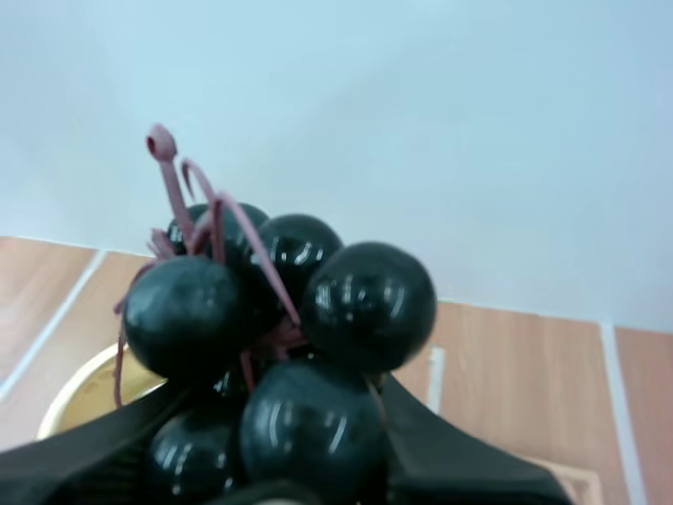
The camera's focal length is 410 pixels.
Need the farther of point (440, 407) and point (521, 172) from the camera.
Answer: point (440, 407)
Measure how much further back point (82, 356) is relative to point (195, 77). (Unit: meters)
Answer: 0.159
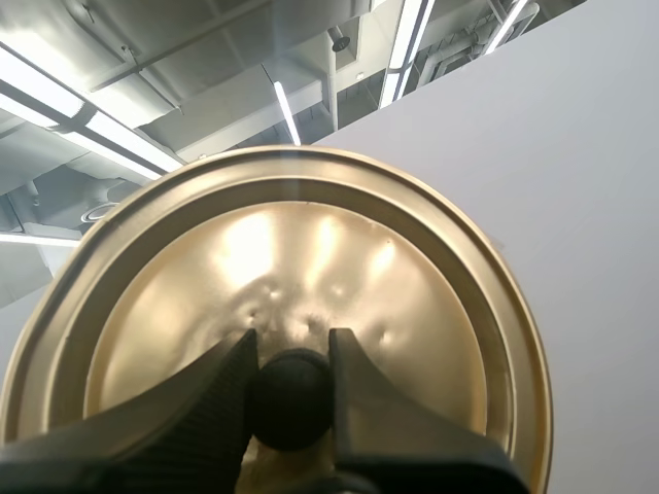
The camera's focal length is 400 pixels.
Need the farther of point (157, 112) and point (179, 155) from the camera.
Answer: point (179, 155)
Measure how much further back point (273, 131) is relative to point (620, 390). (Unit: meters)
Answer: 3.630
